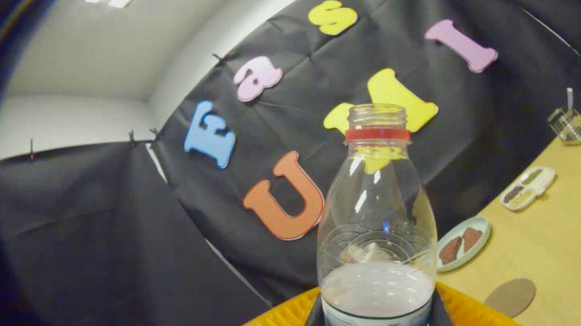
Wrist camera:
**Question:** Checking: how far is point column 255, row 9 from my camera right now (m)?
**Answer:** 1.43 m.

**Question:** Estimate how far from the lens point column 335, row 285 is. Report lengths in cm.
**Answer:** 10 cm.

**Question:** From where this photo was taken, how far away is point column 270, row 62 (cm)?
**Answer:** 116 cm.

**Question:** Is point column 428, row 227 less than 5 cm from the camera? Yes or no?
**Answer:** No.

